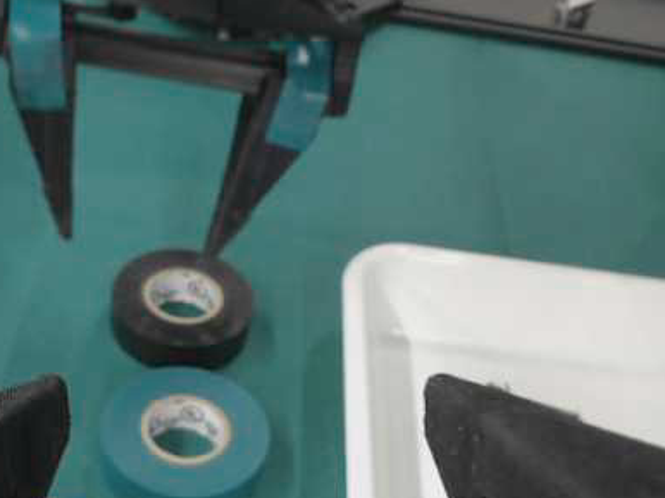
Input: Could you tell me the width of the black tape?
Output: 6.2 centimetres.
